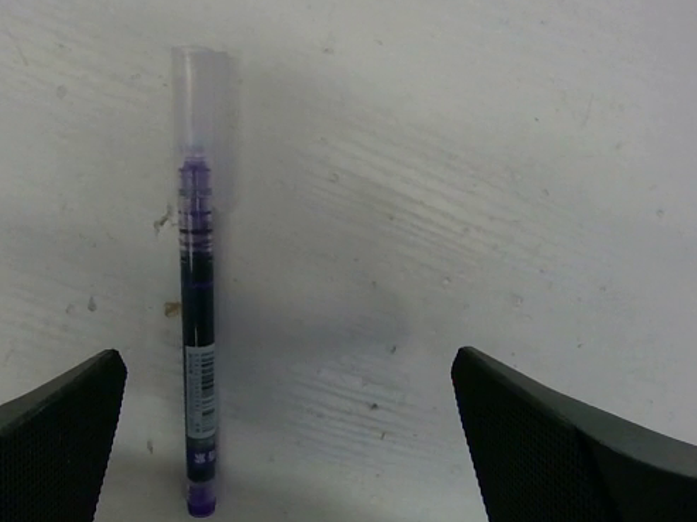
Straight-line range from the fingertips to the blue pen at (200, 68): 80 mm.
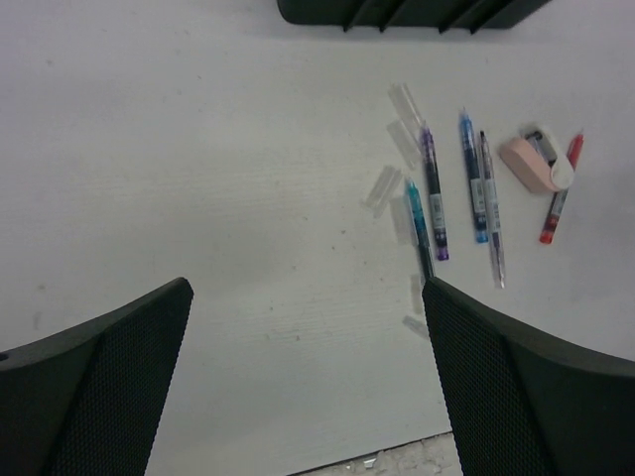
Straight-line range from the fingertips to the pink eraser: 284 mm.
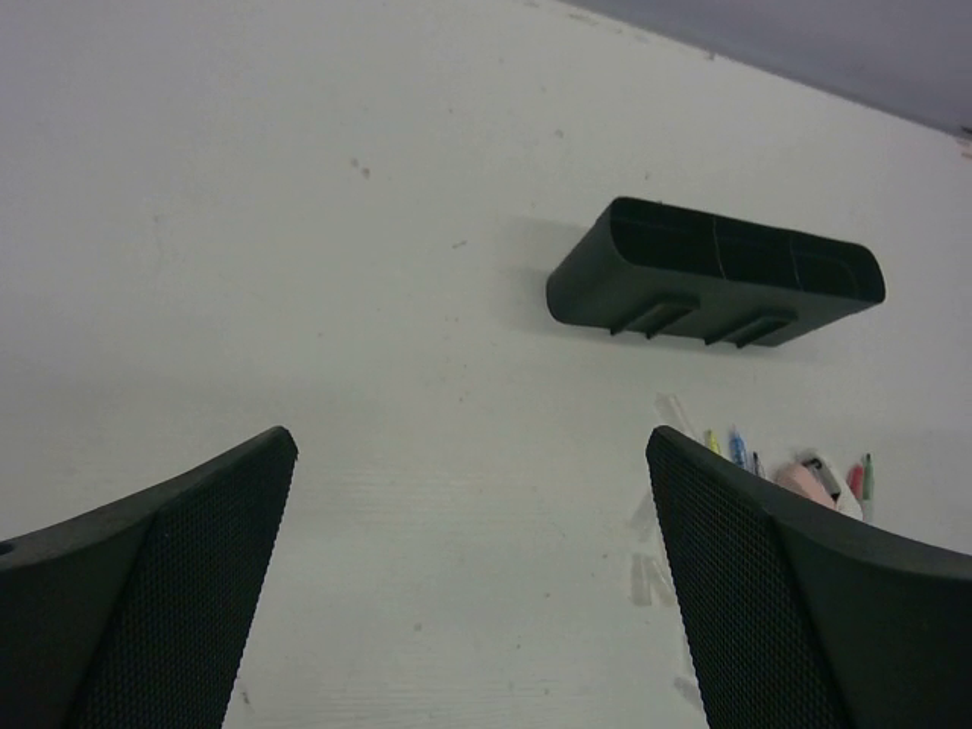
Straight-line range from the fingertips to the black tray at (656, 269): 261 mm.
